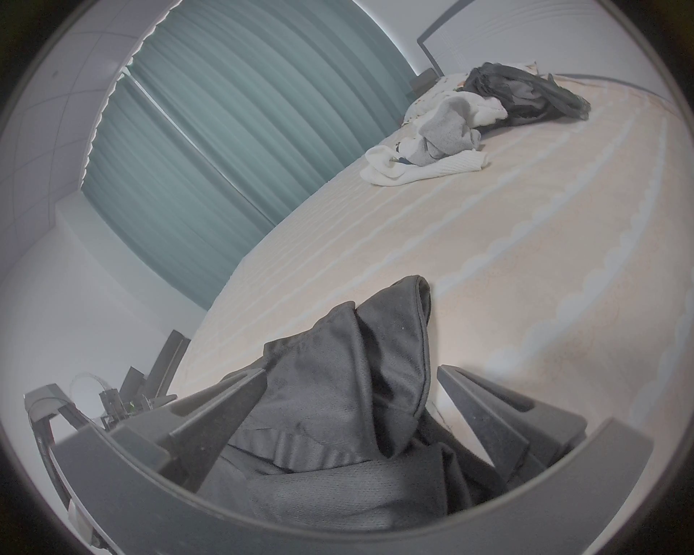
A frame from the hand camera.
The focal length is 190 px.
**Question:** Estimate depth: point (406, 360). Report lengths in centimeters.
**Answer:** 11.3 cm

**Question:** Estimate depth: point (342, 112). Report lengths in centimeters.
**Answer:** 112.1 cm

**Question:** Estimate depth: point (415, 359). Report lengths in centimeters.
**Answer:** 11.0 cm

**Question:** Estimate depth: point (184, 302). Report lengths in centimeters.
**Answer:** 188.7 cm

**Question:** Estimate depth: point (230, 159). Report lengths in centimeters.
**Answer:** 119.7 cm

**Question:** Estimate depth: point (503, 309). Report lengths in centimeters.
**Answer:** 10.4 cm

